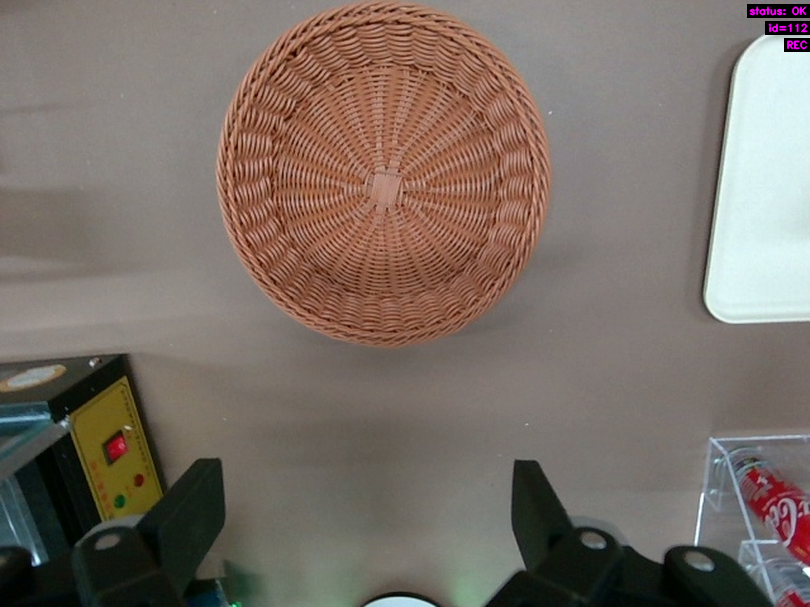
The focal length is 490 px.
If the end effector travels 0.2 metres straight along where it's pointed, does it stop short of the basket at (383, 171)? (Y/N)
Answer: Y
